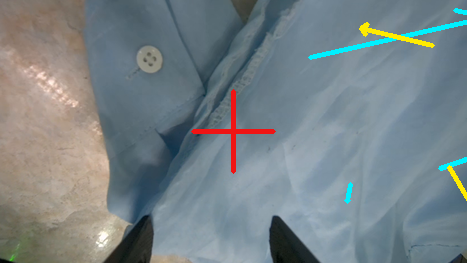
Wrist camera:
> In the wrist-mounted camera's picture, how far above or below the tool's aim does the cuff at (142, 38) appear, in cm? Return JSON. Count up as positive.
{"up_cm": 7.7}
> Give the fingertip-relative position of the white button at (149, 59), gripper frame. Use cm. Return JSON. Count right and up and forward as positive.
{"right_cm": -3.0, "up_cm": 6.8, "forward_cm": 3.9}
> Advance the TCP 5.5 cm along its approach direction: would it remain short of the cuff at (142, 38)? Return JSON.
{"value": false}
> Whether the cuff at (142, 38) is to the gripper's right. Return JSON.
{"value": false}
